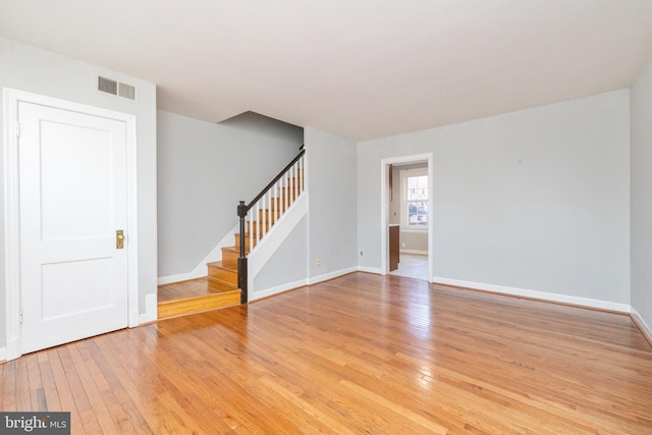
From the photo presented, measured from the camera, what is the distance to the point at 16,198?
2.40 meters

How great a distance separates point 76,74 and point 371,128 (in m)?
3.81

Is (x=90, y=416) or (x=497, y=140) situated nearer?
(x=90, y=416)

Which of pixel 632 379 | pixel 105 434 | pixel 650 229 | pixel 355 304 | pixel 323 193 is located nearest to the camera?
pixel 105 434

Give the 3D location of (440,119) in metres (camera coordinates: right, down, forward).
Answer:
(1.74, -1.49, 4.47)

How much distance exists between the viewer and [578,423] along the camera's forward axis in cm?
166

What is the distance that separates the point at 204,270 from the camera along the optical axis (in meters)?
4.62

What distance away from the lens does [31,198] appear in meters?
2.48

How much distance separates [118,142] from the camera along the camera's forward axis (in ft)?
9.67

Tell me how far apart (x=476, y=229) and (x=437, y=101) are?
2061mm

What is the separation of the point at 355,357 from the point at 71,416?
188cm

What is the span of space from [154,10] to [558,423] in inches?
142

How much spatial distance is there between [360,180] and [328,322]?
3342mm

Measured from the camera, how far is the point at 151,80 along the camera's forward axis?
3088mm

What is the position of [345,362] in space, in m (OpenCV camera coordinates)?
(0.16, 1.16, 2.36)

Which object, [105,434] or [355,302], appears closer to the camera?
[105,434]

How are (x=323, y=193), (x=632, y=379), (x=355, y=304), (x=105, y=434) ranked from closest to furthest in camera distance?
(x=105, y=434) → (x=632, y=379) → (x=355, y=304) → (x=323, y=193)

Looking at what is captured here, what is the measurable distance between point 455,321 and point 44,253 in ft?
13.2

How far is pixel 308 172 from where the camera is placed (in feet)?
15.9

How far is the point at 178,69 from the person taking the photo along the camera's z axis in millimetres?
2855

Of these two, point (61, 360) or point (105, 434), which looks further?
point (61, 360)

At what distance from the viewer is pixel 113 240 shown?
115 inches

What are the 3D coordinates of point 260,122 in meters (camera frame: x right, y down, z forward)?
(-1.18, -1.70, 5.27)
